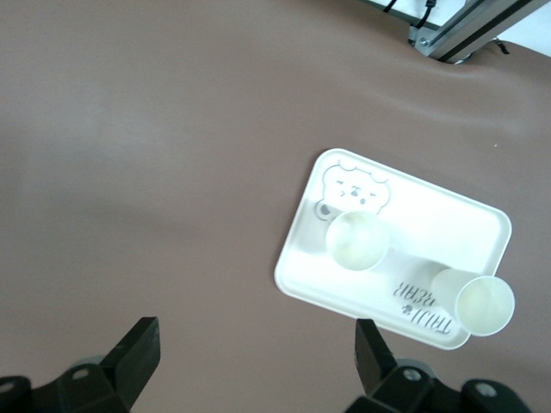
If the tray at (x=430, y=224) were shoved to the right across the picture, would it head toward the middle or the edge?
the edge

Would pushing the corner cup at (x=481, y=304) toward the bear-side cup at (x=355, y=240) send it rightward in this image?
no

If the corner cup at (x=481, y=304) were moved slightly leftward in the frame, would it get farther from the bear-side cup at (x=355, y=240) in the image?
no

